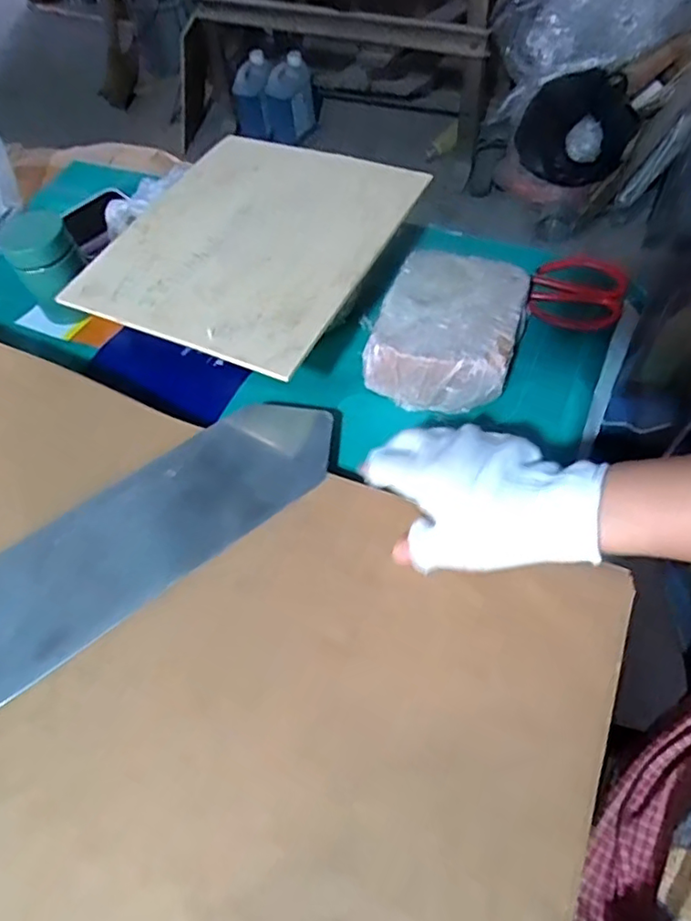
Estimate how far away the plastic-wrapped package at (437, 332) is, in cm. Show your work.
Endpoints: (470, 256), (419, 410)
Physical span ≈ 14.1 cm
Span in pixels = sqrt((470 - 419)^2 + (410 - 256)^2) = 162 px
Focal length ≈ 590 px
Distance = focal length * physical span / span in pixels = 590 * 14.1 / 162 = 51.4 cm
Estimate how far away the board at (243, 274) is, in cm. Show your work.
Endpoints: (58, 301), (430, 174)
Physical span ≈ 35.4 cm
Span in pixels = sqrt((430 - 58)^2 + (301 - 174)^2) = 393 px
Distance = focal length * physical span / span in pixels = 590 * 35.4 / 393 = 53.1 cm
